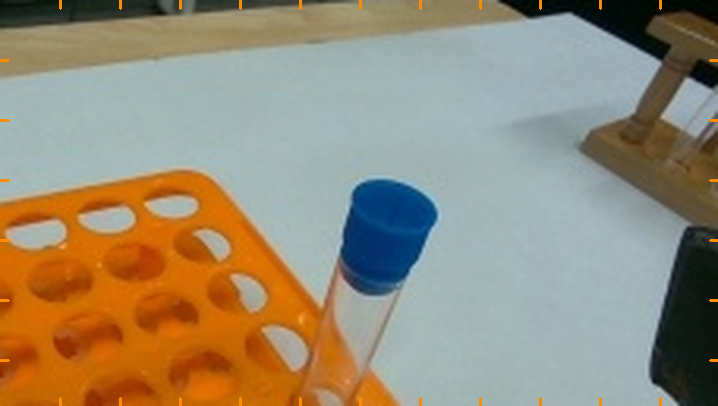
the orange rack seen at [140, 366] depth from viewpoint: 166 mm
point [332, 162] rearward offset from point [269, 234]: 59 mm
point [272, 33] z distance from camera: 512 mm
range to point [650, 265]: 355 mm
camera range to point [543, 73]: 518 mm
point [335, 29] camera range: 543 mm
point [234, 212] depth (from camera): 225 mm
